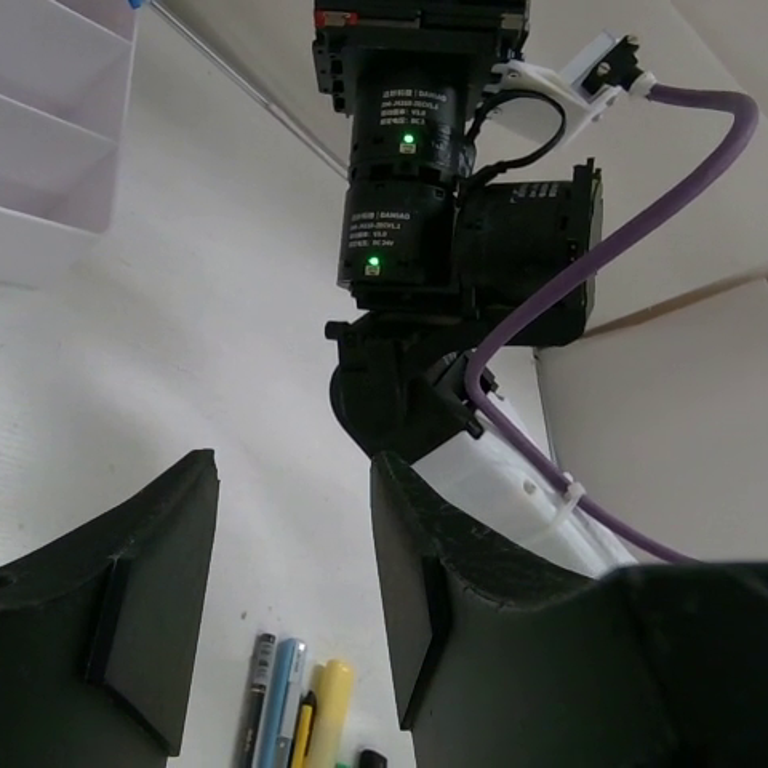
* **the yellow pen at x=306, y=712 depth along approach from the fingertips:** 1.5 centimeters
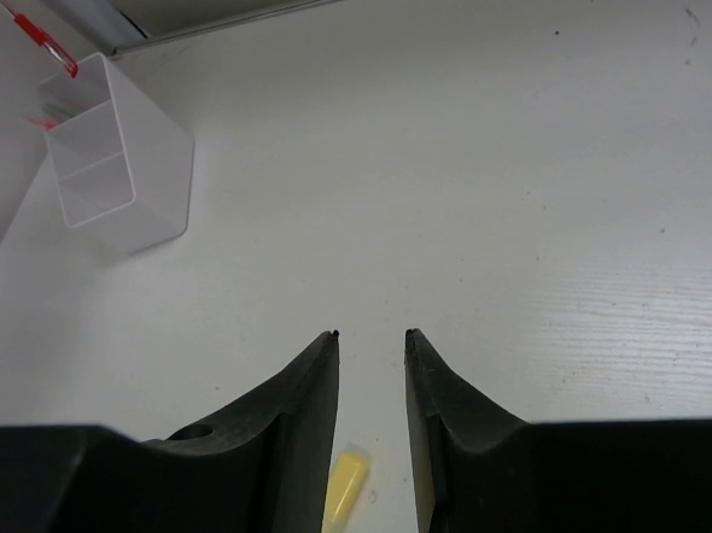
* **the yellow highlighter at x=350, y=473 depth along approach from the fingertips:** 3.0 centimeters
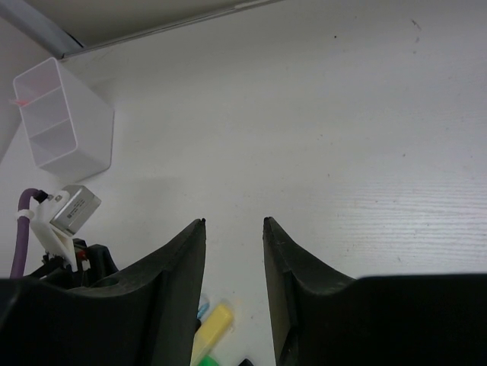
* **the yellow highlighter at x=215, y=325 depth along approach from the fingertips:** 1.3 centimeters
